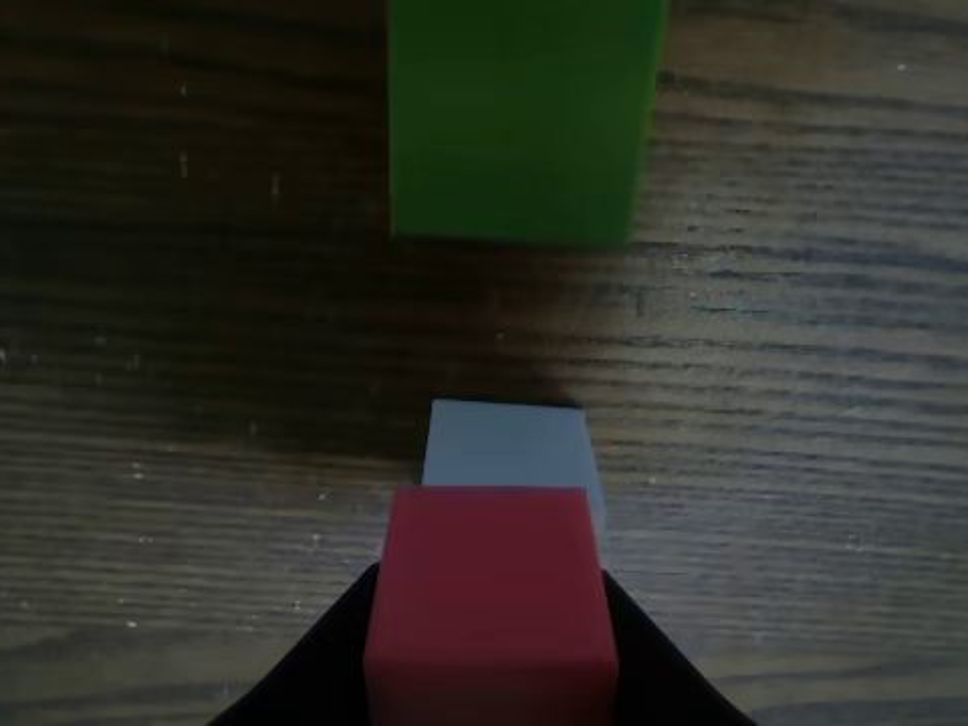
Operator: Current distance from fingertips to the red cube? No need to be exact.
Robot: 3 cm
